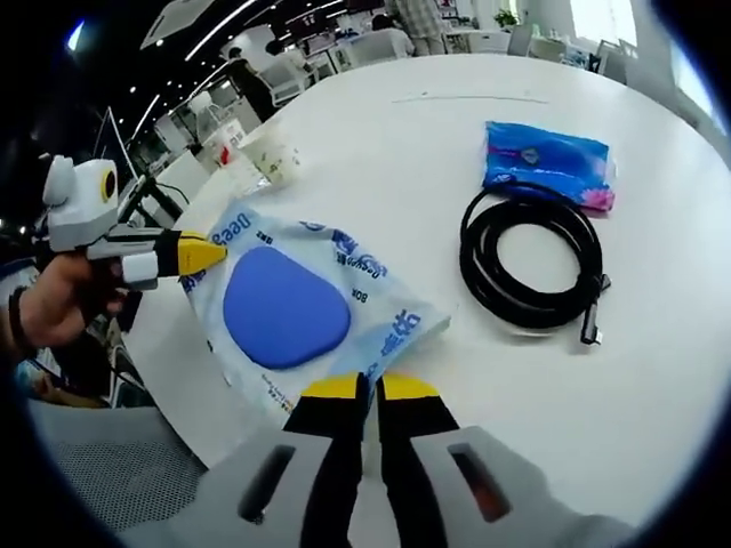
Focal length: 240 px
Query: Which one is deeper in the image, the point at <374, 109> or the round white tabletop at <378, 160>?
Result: Probably the point at <374, 109>.
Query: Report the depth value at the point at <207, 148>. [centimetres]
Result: It's about 24.1 cm away.
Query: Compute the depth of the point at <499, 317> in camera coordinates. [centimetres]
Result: Around 12.0 cm.
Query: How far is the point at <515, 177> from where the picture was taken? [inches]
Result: Depth: 6.3 in.
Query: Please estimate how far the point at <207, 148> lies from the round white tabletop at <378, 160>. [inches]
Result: approx 9.1 in
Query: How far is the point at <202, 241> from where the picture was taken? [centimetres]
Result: Its depth is about 16.8 cm.
